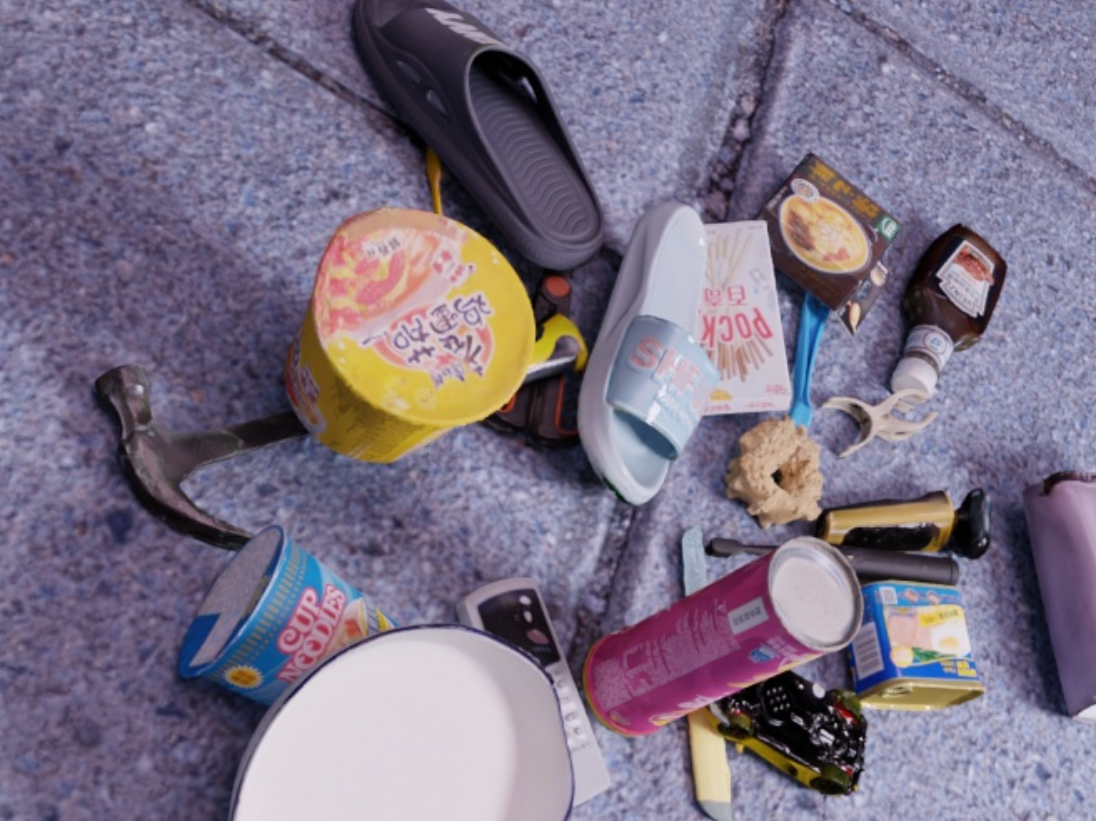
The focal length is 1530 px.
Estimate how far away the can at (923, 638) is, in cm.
115.3
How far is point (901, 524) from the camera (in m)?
1.175
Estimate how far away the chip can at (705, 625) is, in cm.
95.7
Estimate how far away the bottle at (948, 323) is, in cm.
135.1
